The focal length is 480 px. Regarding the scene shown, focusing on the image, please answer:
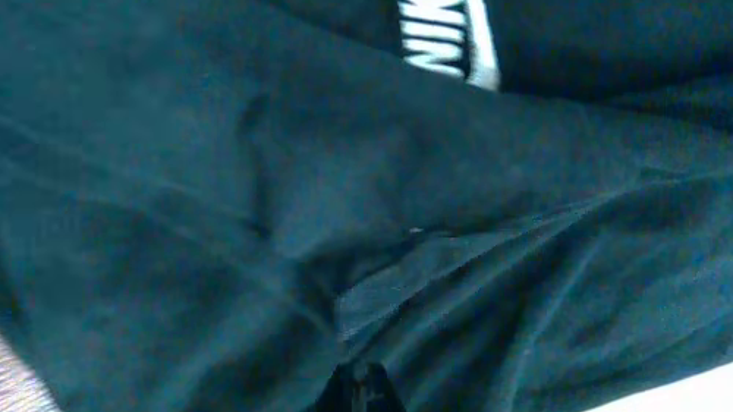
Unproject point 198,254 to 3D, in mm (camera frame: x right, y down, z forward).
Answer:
(-43, 12, 121)

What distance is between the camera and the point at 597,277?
0.149m

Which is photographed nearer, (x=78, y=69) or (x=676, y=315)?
(x=78, y=69)

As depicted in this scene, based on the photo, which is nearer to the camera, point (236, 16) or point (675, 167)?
point (236, 16)

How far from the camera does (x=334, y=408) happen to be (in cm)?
7.2

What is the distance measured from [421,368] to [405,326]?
0.018 m

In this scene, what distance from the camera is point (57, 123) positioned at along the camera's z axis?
0.104 metres

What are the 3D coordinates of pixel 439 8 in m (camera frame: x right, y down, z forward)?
(0.017, -0.047, 0.114)

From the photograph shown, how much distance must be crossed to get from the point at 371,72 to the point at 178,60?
44mm

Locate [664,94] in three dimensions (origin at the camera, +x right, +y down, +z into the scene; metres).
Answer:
(0.084, -0.031, 0.135)

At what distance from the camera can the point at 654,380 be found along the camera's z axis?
0.169 meters

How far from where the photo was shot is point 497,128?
0.124 meters

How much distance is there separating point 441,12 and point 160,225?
86mm

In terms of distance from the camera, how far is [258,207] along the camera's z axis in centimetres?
11.8

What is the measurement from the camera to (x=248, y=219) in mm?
119

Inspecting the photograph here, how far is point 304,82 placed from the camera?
114mm

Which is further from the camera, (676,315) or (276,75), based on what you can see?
(676,315)

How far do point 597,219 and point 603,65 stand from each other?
4.5cm

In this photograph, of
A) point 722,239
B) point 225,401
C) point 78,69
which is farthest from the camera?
point 722,239

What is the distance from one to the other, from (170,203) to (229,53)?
38mm

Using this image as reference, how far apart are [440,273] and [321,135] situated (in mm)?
51

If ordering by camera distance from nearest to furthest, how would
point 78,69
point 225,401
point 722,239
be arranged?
point 78,69 → point 225,401 → point 722,239

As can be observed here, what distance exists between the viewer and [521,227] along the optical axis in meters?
0.135
